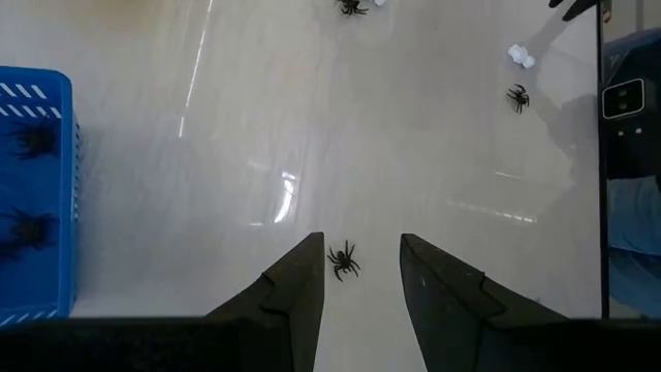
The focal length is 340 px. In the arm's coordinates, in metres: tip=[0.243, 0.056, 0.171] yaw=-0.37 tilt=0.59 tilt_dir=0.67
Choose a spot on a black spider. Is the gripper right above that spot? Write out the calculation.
Black spider: at (37, 137)
Going straight down, the gripper lands at: (277, 243)
Error right in the picture ≈ -0.165 m
Error up in the picture ≈ 0.071 m
Picture right, in the arm's axes = (cos(yaw), sin(yaw)) = (cos(-0.37), sin(-0.37)) = (0.932, -0.362)
Picture up, in the arm's axes = (-sin(yaw), cos(yaw)) = (0.362, 0.932)
Move = error right · picture right + error up · picture up = -0.165 · (0.932, -0.362) + 0.071 · (0.362, 0.932) = (-0.128, 0.126) m
Goal = tip + move = (0.243, 0.056) + (-0.128, 0.126) = (0.115, 0.182) m
Distance to move = √((-0.128)² + 0.126²) = 0.180 m
Lined up (within 0.02 m)? 0.180 ≥ 0.02, so no
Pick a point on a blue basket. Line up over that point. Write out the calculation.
Blue basket: at (39, 179)
Going straight down, the gripper lands at: (277, 243)
Error right in the picture ≈ -0.163 m
Error up in the picture ≈ 0.043 m
Picture right, in the arm's axes = (cos(yaw), sin(yaw)) = (cos(-0.37), sin(-0.37)) = (0.932, -0.362)
Picture up, in the arm's axes = (-sin(yaw), cos(yaw)) = (0.362, 0.932)
Move = error right · picture right + error up · picture up = -0.163 · (0.932, -0.362) + 0.043 · (0.362, 0.932) = (-0.136, 0.099) m
Goal = tip + move = (0.243, 0.056) + (-0.136, 0.099) = (0.107, 0.155) m
Distance to move = √((-0.136)² + 0.099²) = 0.168 m
Lined up already (within 0.02 m)? 0.168 ≥ 0.02, so no
